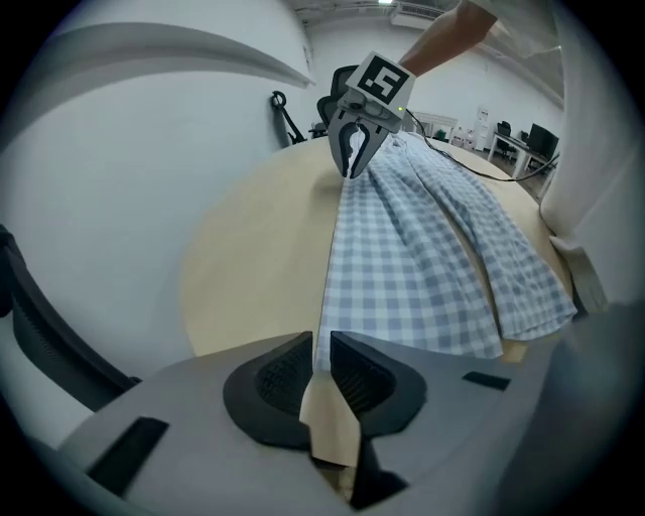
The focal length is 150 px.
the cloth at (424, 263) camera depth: 6.2in.
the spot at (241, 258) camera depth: 8.0in.
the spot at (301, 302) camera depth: 6.0in.
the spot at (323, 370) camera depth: 4.4in.
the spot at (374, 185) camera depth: 10.6in.
